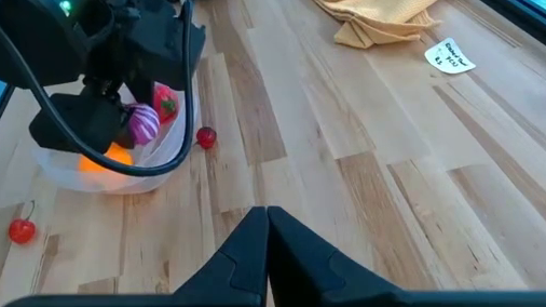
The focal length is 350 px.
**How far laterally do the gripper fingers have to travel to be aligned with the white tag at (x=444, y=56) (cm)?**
24.2 to the right

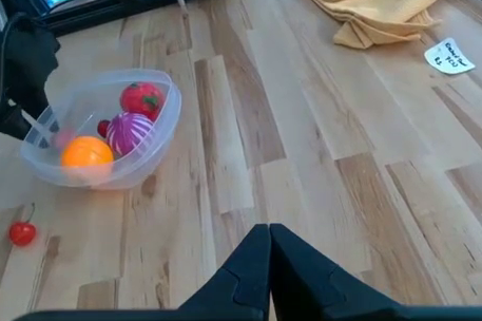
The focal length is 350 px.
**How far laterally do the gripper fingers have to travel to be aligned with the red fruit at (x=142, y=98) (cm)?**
12.4 to the left

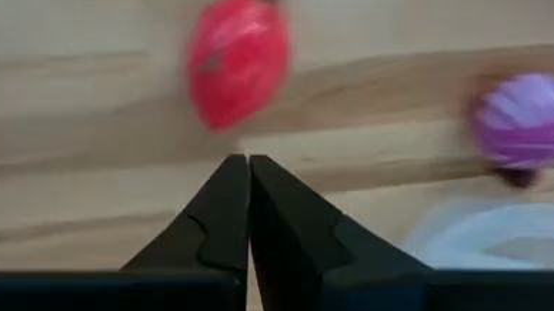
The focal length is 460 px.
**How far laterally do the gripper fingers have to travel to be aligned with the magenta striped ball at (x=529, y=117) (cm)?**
16.1 to the right

